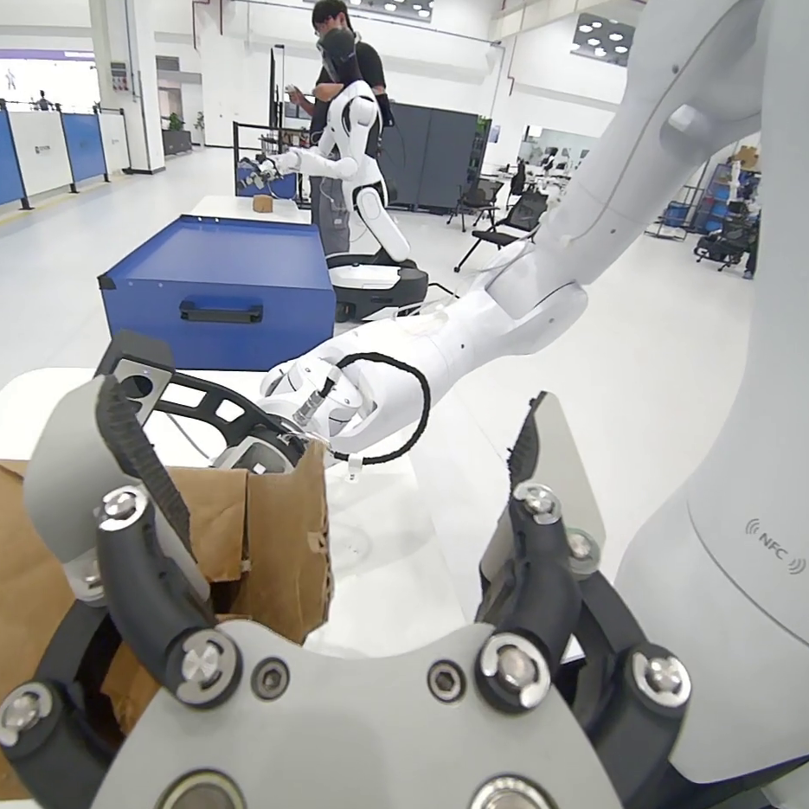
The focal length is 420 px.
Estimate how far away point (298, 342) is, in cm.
77.7
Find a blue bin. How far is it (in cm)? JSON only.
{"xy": [238, 294], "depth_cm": 72.5}
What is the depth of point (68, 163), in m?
4.895
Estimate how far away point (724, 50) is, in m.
0.263
